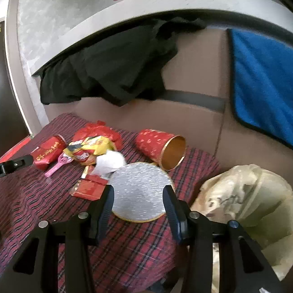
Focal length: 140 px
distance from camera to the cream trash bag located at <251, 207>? Somewhere near 8.4 inches.
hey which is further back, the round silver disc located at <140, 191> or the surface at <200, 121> The surface at <200, 121> is further away.
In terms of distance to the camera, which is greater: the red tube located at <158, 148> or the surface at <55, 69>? The surface at <55, 69> sits farther back.
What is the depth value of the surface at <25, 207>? Estimated at 7.2 inches.
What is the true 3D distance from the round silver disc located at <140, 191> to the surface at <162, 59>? About 8.5 inches, straight-line.
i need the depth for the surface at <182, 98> It's 10.1 inches away.
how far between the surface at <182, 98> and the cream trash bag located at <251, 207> 10.8 inches
